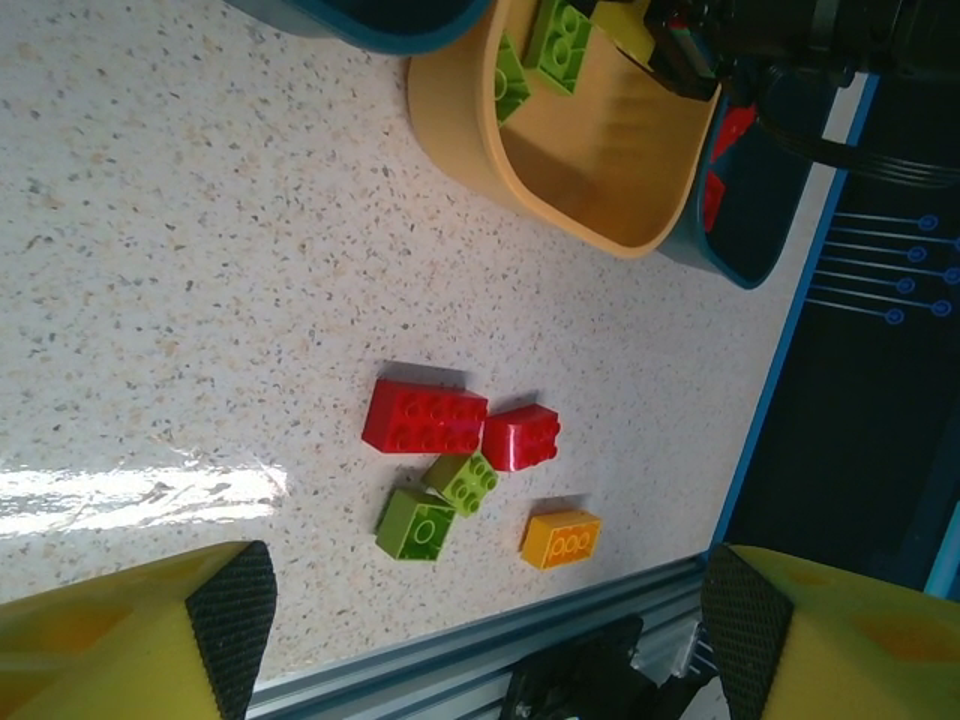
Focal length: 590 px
Q: If the large red brick seen at (x=425, y=416) is your reference, is the orange brick seen at (x=560, y=537) up or down in this image? Answer in JSON.
A: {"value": "down"}
Q: Based on the image, is the orange brick seen at (x=560, y=537) less than 7.8 centimetres across? Answer in JSON.
A: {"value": true}
